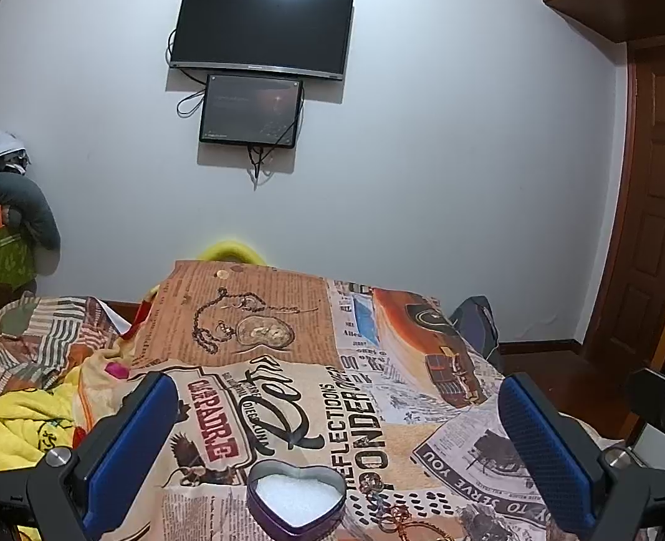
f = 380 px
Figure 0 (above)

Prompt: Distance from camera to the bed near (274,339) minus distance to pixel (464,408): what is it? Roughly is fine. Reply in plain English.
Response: In this image, the bed near (274,339) is behind pixel (464,408) by roughly 8 in.

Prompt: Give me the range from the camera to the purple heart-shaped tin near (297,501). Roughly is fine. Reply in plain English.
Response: The distance between the lens and the purple heart-shaped tin near (297,501) is 13 in.

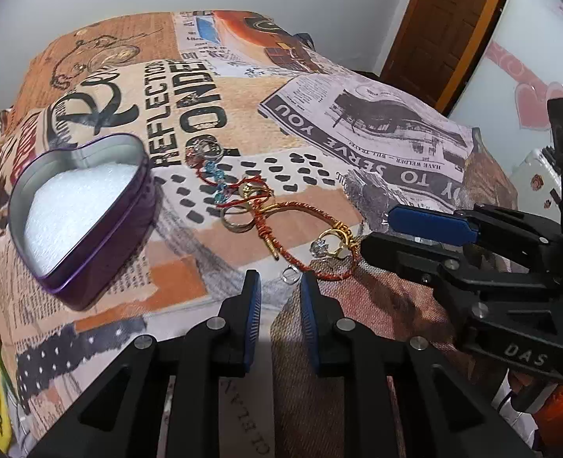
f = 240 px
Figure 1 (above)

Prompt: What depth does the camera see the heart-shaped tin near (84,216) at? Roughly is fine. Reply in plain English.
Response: The range from the camera to the heart-shaped tin near (84,216) is 4 in.

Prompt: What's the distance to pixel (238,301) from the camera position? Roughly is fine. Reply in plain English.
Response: The distance from the camera to pixel (238,301) is 4 in.

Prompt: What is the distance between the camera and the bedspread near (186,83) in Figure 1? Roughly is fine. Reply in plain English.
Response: Measured from the camera, the bedspread near (186,83) in Figure 1 is 8 in away.

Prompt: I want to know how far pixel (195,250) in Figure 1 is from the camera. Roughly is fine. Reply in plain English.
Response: The picture puts pixel (195,250) in Figure 1 at a depth of 5 in.

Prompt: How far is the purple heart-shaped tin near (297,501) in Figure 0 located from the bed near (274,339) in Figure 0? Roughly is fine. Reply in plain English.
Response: The segment joining the purple heart-shaped tin near (297,501) in Figure 0 and the bed near (274,339) in Figure 0 has a length of 19 in.

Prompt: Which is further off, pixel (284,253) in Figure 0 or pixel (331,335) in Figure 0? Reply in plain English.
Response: Between pixel (284,253) in Figure 0 and pixel (331,335) in Figure 0, the more distant from the lens is pixel (284,253) in Figure 0.

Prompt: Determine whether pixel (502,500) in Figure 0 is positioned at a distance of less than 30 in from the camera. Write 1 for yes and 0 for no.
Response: 1

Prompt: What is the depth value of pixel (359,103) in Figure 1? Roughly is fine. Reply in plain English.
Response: Relative to the camera, pixel (359,103) in Figure 1 sits at a depth of 10 in.

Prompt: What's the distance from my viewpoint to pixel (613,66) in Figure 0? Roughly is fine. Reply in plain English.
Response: Measured from the camera, pixel (613,66) in Figure 0 is 66 in away.

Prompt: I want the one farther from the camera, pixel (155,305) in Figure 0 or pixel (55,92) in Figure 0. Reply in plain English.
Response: Of the pair pixel (155,305) in Figure 0 and pixel (55,92) in Figure 0, the one farther out is pixel (55,92) in Figure 0.

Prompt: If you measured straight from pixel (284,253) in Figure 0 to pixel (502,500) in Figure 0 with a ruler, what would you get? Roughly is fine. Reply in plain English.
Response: The 3D distance between pixel (284,253) in Figure 0 and pixel (502,500) in Figure 0 comes to 57 in.

